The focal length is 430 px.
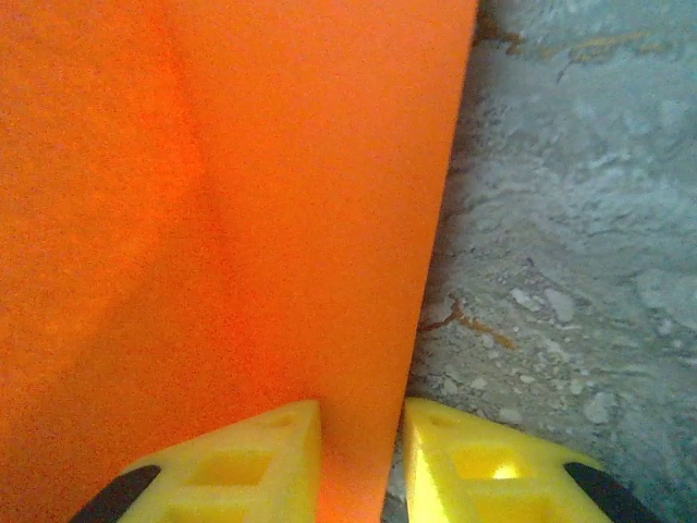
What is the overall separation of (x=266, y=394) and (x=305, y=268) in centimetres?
3.7

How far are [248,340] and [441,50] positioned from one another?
73 mm

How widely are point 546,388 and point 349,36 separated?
0.07 metres

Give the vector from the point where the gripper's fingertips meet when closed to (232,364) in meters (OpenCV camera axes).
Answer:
(-0.031, -0.010, 0.010)

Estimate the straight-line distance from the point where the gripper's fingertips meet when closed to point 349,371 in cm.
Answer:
1.4

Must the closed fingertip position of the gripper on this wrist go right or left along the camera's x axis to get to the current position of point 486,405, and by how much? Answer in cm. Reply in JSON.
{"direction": "right", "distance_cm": 2.4}

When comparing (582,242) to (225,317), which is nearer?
(582,242)

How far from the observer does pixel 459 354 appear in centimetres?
8.3

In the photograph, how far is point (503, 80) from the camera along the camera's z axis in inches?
2.65

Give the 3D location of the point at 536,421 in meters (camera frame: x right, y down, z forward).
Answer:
(0.032, 0.028, 0.074)

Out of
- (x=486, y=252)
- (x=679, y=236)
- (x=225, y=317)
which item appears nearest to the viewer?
(x=679, y=236)

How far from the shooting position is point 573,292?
0.07 meters

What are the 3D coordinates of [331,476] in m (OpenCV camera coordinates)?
(-0.006, 0.053, 0.105)

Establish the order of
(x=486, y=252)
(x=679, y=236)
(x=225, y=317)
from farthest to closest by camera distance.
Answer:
(x=225, y=317) > (x=486, y=252) > (x=679, y=236)

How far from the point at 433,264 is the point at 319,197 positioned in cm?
2.6

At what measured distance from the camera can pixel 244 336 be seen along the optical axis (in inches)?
3.99

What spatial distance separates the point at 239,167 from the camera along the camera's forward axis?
86 millimetres

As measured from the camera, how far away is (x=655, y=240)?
5.7 cm

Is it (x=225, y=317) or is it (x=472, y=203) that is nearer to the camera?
(x=472, y=203)

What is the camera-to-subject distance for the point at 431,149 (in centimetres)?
6.9

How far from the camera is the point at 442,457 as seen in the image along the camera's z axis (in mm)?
65

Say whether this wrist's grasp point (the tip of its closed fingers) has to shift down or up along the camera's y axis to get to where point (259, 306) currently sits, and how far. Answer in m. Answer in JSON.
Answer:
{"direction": "up", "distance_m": 0.025}

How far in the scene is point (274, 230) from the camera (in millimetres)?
87

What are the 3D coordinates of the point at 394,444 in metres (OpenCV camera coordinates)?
(0.010, 0.043, 0.101)

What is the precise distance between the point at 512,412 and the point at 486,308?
19 millimetres

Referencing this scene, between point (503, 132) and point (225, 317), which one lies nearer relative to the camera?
point (503, 132)

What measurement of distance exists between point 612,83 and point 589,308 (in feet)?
0.10
